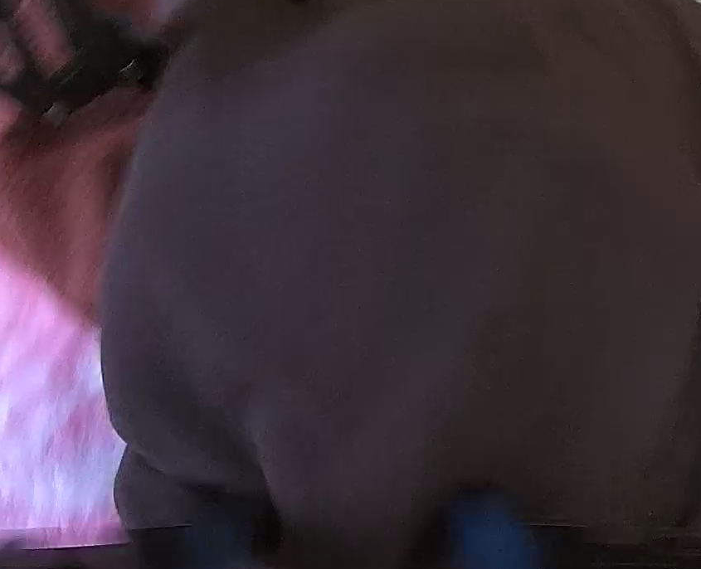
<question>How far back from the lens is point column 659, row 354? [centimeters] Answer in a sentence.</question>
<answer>Along the camera's viewing axis, point column 659, row 354 is 15.8 cm out.</answer>
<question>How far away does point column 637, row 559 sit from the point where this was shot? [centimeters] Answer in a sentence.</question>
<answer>From where the picture was taken, point column 637, row 559 is about 7.6 cm away.</answer>
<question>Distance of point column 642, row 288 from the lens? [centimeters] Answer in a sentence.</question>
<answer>Point column 642, row 288 is at a depth of 15.8 cm.</answer>
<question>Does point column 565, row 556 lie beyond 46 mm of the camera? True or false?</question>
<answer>true</answer>
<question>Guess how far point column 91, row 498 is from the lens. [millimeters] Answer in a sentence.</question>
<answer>The z-distance from the camera to point column 91, row 498 is 166 mm.</answer>
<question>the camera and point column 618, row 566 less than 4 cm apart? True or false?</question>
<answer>false</answer>
